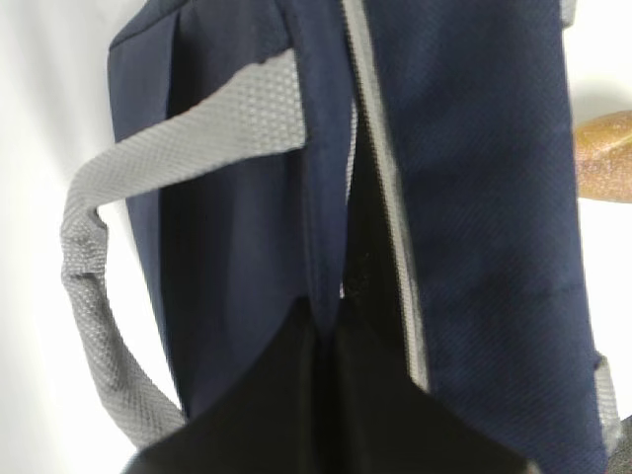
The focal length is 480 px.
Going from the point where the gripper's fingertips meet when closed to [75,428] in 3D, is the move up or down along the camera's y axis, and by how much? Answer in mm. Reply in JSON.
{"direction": "down", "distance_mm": 106}

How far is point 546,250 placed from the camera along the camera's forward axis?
10.4cm

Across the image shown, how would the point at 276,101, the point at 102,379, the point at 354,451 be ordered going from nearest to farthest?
1. the point at 354,451
2. the point at 276,101
3. the point at 102,379

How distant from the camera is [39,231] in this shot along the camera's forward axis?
30.2 centimetres

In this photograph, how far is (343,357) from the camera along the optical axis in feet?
0.295

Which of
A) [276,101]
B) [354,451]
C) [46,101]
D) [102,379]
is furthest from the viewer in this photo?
[46,101]

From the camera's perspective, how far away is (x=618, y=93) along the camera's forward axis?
1.106 feet

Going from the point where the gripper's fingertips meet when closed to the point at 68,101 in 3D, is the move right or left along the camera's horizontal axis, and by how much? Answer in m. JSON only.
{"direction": "left", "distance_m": 0.150}

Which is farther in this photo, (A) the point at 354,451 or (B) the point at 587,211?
(B) the point at 587,211

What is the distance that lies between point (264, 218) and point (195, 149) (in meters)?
0.026

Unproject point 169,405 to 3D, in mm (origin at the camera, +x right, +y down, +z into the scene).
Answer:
(-39, 49, 131)

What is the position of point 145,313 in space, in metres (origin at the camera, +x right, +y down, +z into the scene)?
(-0.107, 0.059, 0.306)

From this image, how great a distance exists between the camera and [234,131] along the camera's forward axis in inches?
3.84

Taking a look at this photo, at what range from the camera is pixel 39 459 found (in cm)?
32.5

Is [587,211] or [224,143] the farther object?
[587,211]

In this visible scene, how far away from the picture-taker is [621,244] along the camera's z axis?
14.09 inches

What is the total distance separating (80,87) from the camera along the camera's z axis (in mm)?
292

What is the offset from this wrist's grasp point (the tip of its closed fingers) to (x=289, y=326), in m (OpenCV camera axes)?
(-0.008, -0.009, -0.018)

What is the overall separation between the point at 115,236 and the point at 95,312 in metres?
0.169

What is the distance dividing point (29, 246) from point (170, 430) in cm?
22.9

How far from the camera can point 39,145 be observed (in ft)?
0.967

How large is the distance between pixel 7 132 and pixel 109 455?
21.9cm

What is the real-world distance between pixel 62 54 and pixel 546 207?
0.287m

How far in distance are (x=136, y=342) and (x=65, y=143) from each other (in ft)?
0.424

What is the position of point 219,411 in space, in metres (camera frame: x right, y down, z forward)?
(-0.014, 0.028, 0.071)

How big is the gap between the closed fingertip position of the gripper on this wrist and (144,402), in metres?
0.051

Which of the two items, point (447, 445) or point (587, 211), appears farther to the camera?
point (587, 211)
